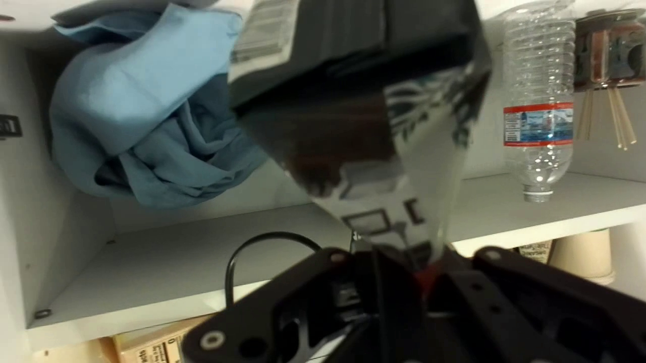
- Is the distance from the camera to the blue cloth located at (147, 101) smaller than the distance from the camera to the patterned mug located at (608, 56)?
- Yep
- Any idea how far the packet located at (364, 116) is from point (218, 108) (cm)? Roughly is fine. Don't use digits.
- Thirty-one centimetres
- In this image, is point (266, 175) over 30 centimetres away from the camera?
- Yep
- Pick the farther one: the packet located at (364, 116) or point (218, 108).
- Point (218, 108)
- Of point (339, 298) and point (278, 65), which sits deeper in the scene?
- Point (339, 298)
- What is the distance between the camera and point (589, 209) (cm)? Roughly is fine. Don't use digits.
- Forty-two centimetres
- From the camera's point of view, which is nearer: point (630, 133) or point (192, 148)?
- Point (192, 148)
